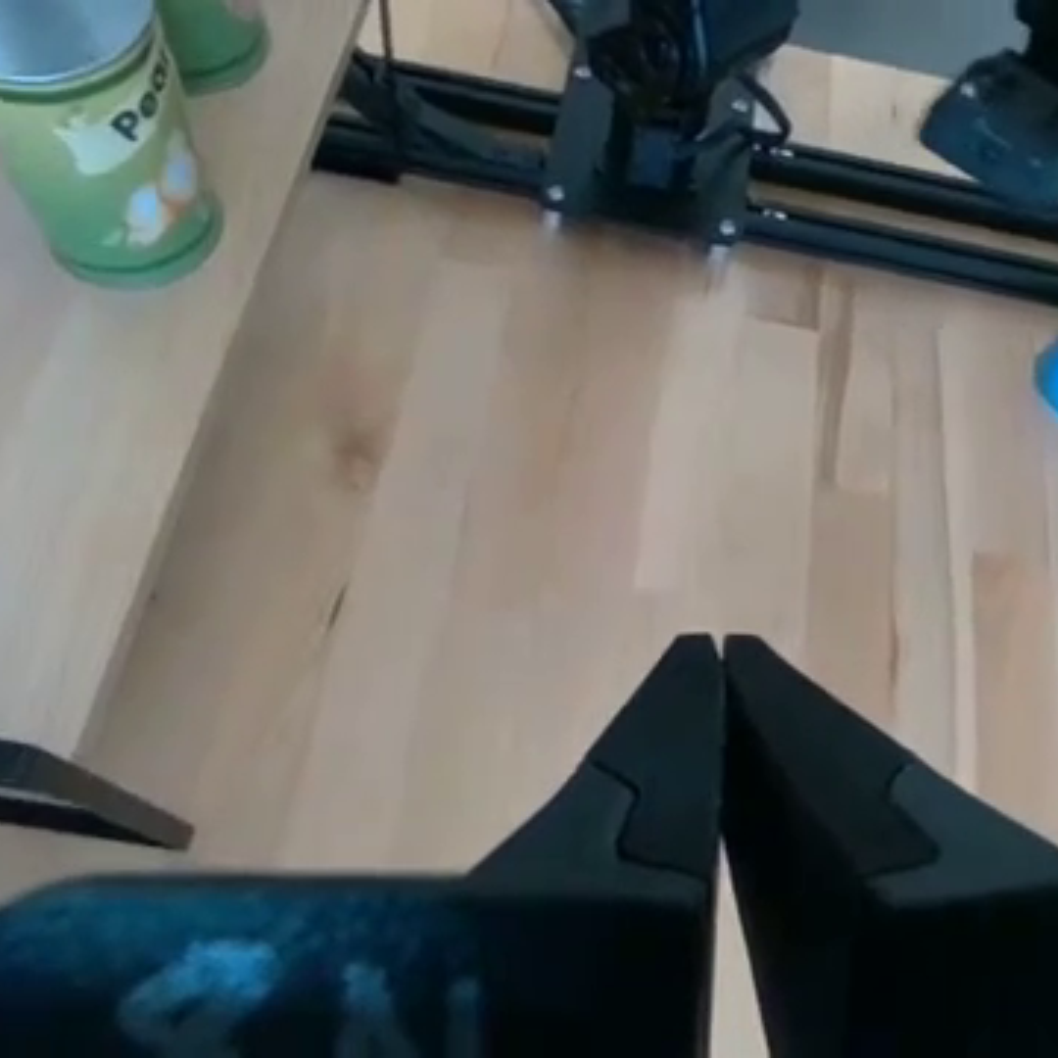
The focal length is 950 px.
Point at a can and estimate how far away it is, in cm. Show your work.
Pixel: (63, 63)
Edges: (2, 158), (181, 92)
Span in pixels = √((181 − 2)² + (158 − 92)²) = 191 px
Physical span ≈ 6.1 cm
Distance from the camera = focal length × physical span ÷ span in pixels = 950 × 6.1 ÷ 191 = 30.3 cm
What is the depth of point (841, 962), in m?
0.06
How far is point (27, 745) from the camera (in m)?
0.27
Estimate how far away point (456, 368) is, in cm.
54.0
